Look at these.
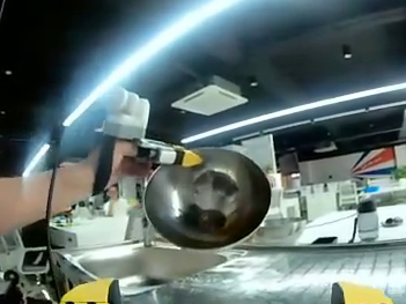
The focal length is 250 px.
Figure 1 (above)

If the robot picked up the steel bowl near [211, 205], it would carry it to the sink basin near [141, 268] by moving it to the left in the frame.
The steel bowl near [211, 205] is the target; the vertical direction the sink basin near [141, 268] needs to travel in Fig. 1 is up.
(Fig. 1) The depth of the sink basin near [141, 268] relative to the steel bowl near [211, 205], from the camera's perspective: farther.
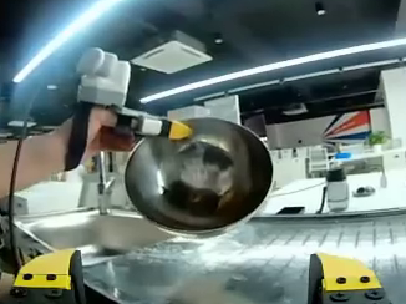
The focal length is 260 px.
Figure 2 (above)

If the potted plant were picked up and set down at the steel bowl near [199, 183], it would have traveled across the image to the left.
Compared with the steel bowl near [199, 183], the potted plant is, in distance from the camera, farther.
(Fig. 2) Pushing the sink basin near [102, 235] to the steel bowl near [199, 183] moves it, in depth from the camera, closer
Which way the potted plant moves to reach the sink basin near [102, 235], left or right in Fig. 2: left.
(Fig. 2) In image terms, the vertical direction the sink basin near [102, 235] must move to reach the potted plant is up.
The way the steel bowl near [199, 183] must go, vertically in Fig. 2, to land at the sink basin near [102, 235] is down.
